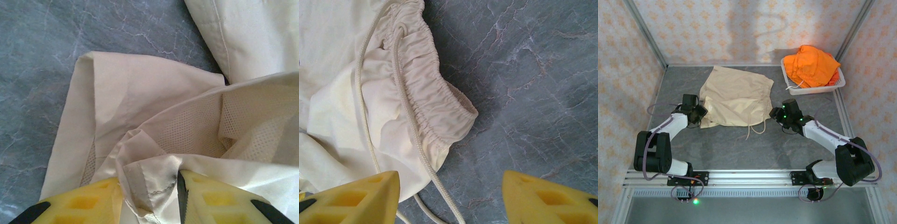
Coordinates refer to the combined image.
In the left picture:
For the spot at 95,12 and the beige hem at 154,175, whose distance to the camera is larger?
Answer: the spot at 95,12
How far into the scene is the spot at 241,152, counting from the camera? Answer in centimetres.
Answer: Estimated at 10.1 cm.
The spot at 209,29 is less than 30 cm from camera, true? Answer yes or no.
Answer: yes
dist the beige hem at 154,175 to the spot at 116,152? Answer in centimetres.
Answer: 2.9 cm or so.
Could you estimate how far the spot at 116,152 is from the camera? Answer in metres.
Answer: Its depth is about 0.107 m.
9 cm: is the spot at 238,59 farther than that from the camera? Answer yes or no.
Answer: yes
